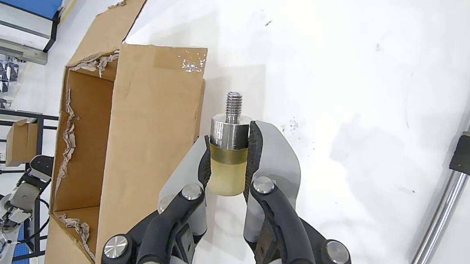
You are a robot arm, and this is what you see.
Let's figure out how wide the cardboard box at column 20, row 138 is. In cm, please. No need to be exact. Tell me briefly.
Maybe 16 cm.
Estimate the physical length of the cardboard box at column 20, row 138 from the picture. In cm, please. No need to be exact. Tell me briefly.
23 cm end to end.
